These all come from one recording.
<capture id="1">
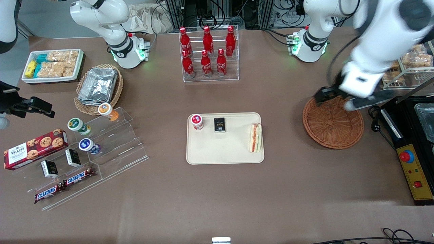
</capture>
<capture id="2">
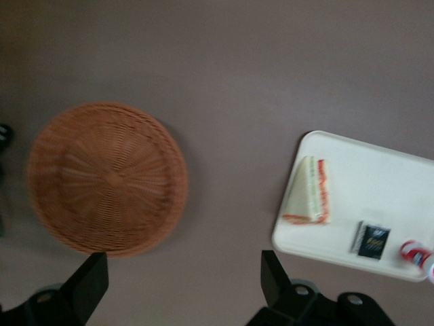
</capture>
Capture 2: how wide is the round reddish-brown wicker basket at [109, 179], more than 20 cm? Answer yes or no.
yes
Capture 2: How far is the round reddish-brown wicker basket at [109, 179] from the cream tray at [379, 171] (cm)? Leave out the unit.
55.9
